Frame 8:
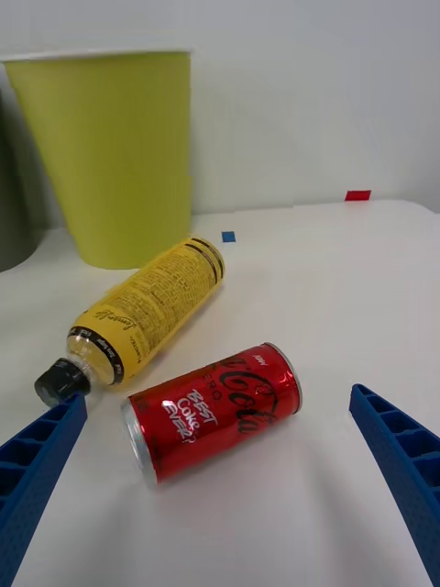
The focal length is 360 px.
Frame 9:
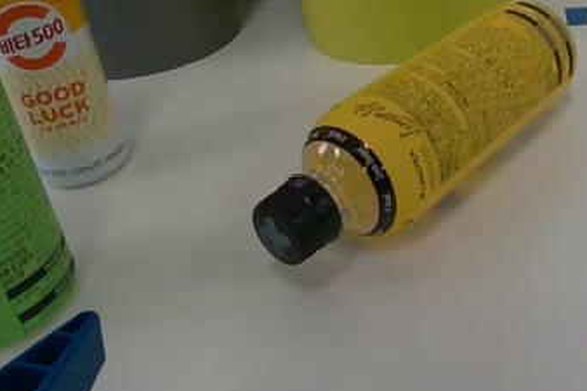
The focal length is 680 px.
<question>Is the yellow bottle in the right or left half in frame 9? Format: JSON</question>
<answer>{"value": "right"}</answer>
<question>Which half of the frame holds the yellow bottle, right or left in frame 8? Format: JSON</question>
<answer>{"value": "left"}</answer>
